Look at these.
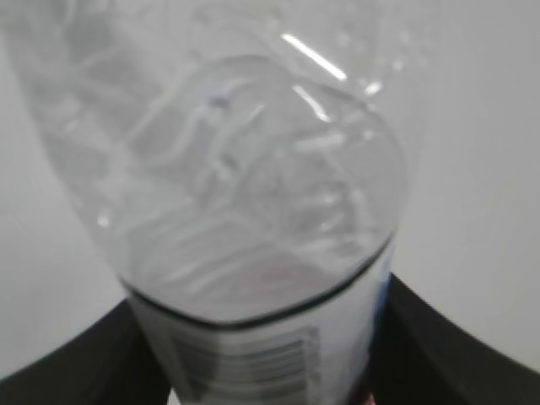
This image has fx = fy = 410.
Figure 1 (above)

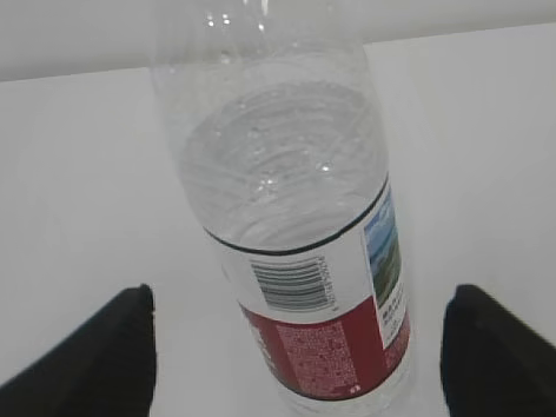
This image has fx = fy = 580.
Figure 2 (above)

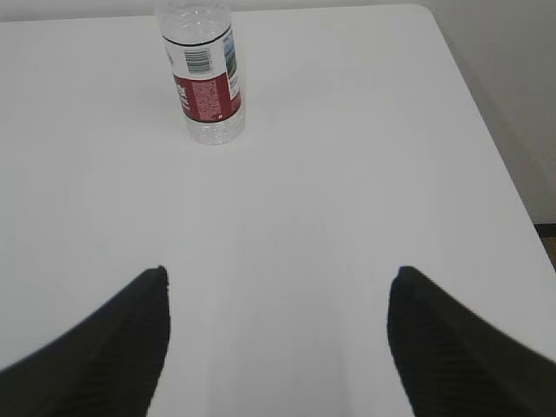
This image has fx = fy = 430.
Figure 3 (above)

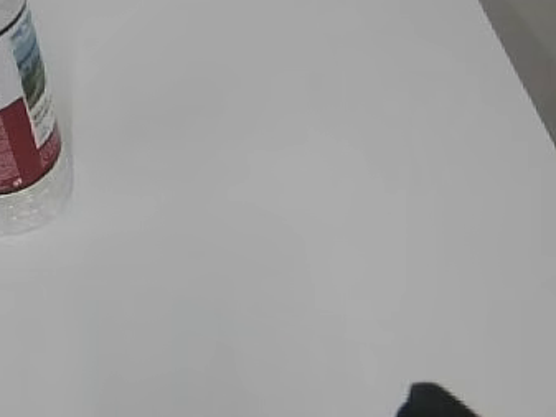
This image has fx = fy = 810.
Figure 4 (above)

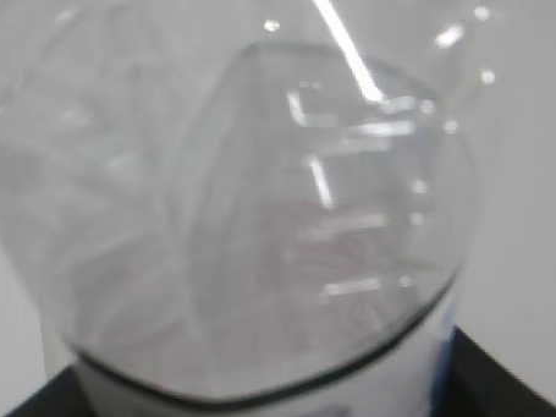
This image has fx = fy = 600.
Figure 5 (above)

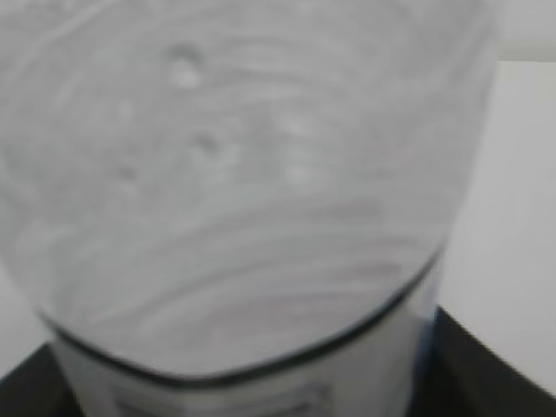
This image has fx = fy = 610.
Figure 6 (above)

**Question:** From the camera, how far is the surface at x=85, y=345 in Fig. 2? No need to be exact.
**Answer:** 93 millimetres

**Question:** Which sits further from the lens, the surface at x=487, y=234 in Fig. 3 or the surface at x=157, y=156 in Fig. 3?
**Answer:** The surface at x=157, y=156 in Fig. 3

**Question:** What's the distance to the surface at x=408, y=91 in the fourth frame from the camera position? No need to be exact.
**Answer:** 494 millimetres

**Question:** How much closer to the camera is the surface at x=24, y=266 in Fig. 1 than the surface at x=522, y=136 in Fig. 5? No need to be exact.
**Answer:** 68 millimetres

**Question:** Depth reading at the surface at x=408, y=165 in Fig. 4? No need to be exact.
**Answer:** 454 millimetres

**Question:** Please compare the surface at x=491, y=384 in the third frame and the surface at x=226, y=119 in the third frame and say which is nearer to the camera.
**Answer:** The surface at x=491, y=384 in the third frame

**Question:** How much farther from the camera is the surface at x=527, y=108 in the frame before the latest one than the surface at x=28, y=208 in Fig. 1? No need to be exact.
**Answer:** 48 millimetres

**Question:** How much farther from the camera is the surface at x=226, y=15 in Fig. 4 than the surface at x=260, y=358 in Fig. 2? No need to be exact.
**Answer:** 256 millimetres

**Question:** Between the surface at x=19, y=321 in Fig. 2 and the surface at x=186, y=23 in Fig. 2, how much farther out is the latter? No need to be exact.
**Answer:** 151 millimetres

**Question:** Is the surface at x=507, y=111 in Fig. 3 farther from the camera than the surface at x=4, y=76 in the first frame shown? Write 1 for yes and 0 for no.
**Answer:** 1

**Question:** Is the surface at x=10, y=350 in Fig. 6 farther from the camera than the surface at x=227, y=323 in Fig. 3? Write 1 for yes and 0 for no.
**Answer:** 0

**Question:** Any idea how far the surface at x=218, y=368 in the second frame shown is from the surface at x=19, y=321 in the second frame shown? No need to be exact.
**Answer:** 126 millimetres

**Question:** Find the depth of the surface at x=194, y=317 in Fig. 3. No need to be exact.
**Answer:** 334 millimetres

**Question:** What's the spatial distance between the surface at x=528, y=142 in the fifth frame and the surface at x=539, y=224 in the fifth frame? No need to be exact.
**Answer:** 46 millimetres

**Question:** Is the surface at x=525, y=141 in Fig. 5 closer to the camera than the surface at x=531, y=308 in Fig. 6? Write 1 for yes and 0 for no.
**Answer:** 0

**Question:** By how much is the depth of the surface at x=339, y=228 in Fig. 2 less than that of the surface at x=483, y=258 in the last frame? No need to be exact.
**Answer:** 122 millimetres

